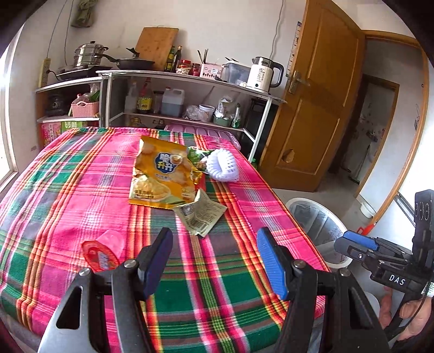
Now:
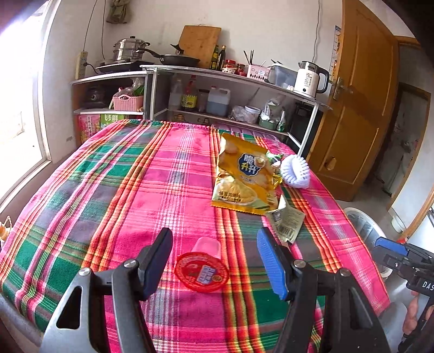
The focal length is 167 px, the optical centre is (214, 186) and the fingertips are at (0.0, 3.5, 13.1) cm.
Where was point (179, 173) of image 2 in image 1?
[109, 176]
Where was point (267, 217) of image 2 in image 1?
[176, 212]
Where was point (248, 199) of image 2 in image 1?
[160, 196]
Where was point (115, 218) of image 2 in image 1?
[54, 218]
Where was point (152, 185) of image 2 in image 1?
[85, 189]
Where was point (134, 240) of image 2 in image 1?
[64, 235]
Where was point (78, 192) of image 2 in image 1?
[30, 199]
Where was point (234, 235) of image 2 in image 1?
[143, 229]
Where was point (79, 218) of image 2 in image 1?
[30, 220]
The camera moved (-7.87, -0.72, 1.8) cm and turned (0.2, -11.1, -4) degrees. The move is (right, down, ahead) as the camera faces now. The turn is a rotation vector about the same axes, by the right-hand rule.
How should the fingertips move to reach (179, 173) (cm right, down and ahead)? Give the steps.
Match in image 1: (109, 176)
Lens distortion: too large to triangulate
Depth ≈ 27.6 cm
Right of the camera = (x − centre x) × depth ÷ focal length = (179 − 214) × 27.6 ÷ 167 = -5.8 cm
Down from the camera = (y − centre y) × depth ÷ focal length = (173 − 186) × 27.6 ÷ 167 = -2.1 cm
From the fingertips = (right, down, depth) − fingertips = (-5.8, -2.1, 27.6) − (0.0, 3.5, 13.1) = (-5.8, -5.6, 14.5) cm
Between the fingers? no
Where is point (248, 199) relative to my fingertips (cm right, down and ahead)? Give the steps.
Match in image 1: (160, 196)
Lens distortion: small
Without the rotation = (160, 196) rotated by (-0.2, 11.1, 4) degrees = (193, 194)
Disparity in x = 193 − 248 = -55 px
Pixels from centre = 193 − 214 = -21 px
Depth = (focal length × move right − pixels from centre × move ahead) ÷ disparity = (167 × (-7.87) − (-21) × 1.8) ÷ (-55) = (-1314.29 − (-37.8)) ÷ (-55) = -1276.49 ÷ (-55) = 23.2 cm
Right of the camera = (x − centre x) × depth ÷ focal length = (248 − 214) × 23.2 ÷ 167 = 4.7 cm
Down from the camera = (y − centre y) × depth ÷ focal length = (199 − 186) × 23.2 ÷ 167 = 1.8 cm
From the fingertips = (right, down, depth) − fingertips = (4.7, 1.8, 23.2) − (0.0, 3.5, 13.1) = (4.7, -1.7, 10.1) cm
Between the fingers? no
